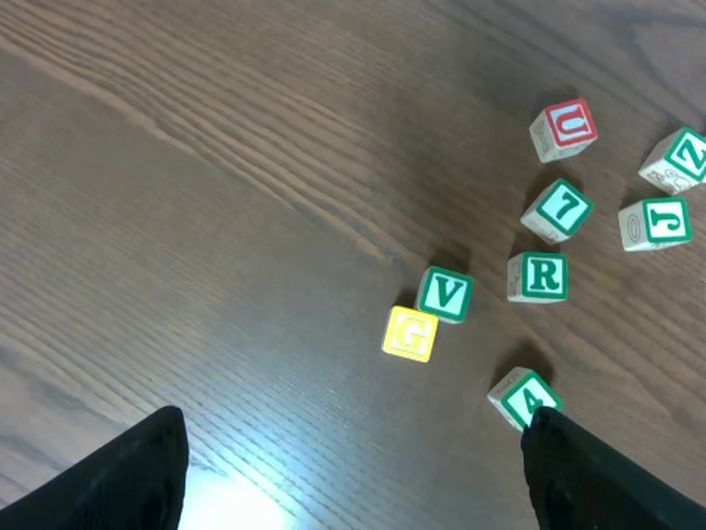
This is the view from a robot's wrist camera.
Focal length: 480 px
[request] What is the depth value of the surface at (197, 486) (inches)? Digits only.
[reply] 12.6
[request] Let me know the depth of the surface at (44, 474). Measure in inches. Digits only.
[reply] 12.7
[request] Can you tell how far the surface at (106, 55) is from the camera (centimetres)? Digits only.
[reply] 36.8
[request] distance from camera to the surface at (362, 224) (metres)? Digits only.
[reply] 0.346
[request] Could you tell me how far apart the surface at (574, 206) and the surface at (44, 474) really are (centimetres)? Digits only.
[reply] 40.0
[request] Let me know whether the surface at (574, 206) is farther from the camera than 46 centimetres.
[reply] nope
